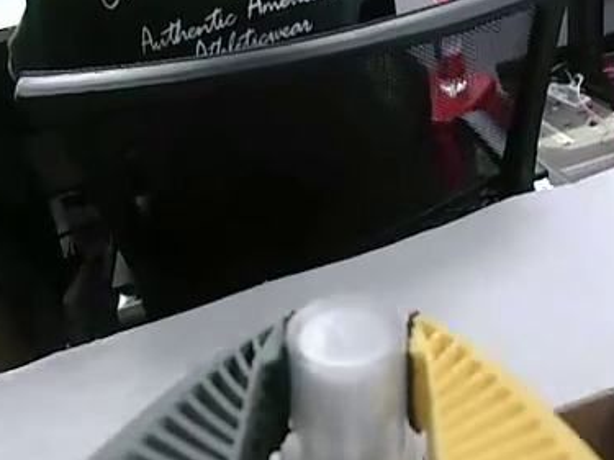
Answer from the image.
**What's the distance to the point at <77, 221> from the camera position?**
2.077 m from the camera.

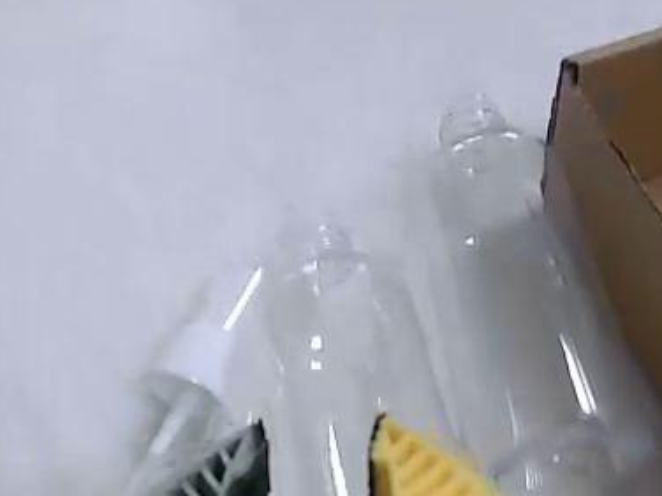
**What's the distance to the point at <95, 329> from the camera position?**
0.233 m from the camera.

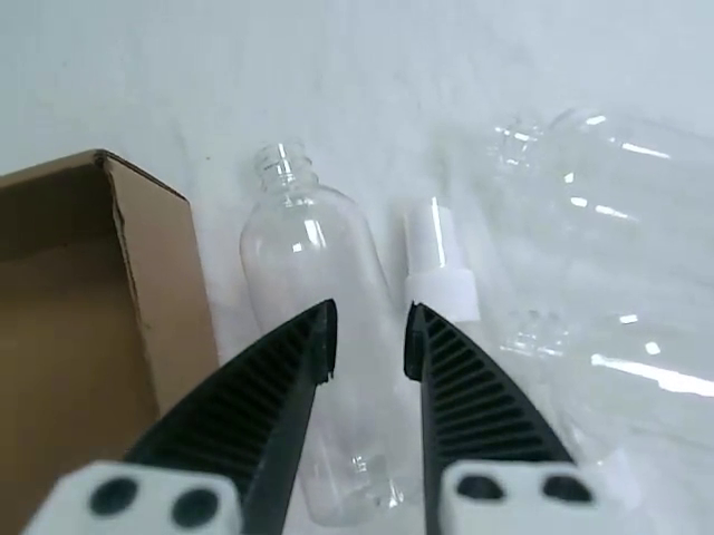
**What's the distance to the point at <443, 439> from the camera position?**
0.090 m from the camera.

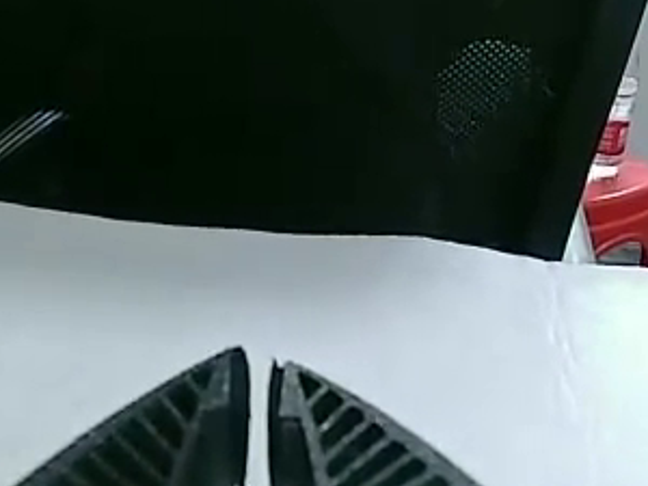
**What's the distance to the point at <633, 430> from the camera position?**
0.368 m from the camera.

